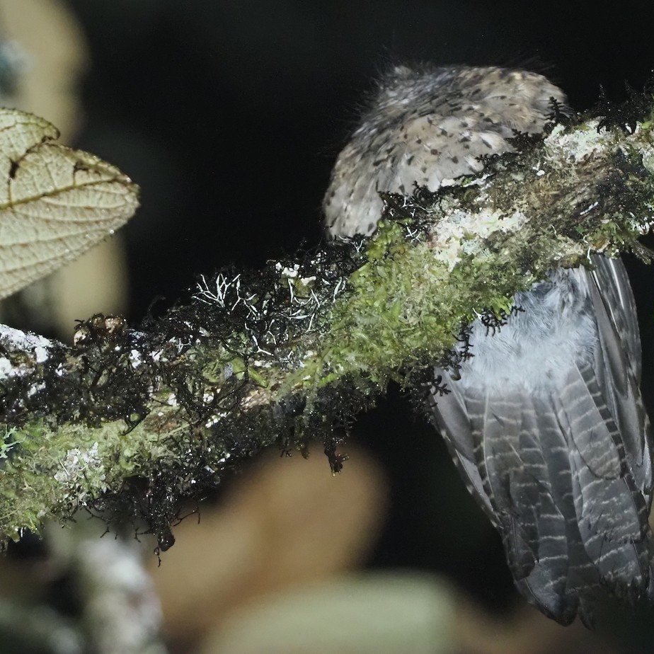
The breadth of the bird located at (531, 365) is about 81 millimeters.
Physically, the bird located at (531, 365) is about 212 millimeters in length.
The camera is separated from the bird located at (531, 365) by 335 millimeters.
